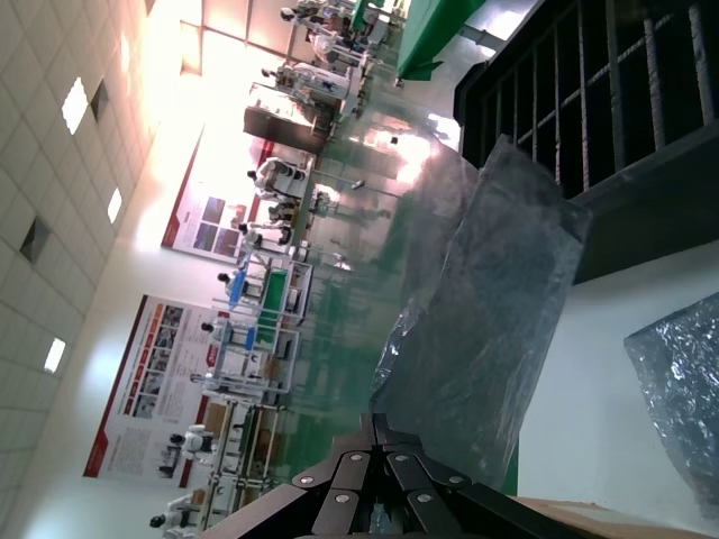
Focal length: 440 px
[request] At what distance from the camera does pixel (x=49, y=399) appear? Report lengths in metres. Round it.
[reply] 6.0 meters.
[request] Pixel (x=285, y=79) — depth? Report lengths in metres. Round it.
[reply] 6.0 meters.
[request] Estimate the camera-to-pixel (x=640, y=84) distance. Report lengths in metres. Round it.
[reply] 0.4 meters.
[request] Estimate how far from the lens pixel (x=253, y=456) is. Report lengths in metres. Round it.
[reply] 5.8 meters.
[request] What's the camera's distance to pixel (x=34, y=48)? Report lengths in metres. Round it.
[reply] 4.0 meters.
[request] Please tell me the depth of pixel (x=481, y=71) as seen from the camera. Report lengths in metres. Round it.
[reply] 0.6 meters.
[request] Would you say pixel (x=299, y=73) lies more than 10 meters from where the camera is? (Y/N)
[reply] N.
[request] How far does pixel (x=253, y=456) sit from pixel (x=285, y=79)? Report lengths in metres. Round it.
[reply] 5.1 meters.
